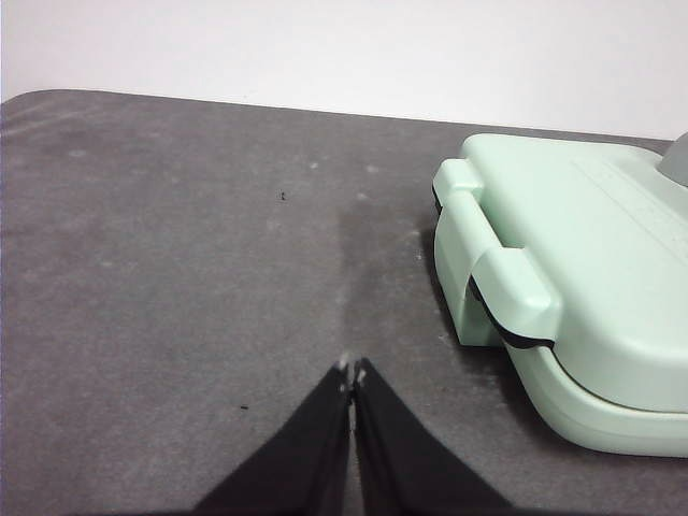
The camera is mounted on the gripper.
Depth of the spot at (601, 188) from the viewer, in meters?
Its depth is about 0.316 meters.
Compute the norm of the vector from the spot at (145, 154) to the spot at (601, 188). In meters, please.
I'd say 0.420 meters.
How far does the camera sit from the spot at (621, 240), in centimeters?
About 25.9 centimeters.
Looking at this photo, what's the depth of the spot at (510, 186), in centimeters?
Close to 31.0 centimeters.
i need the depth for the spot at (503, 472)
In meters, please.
The depth is 0.236 meters.
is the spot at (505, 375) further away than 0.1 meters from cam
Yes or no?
Yes
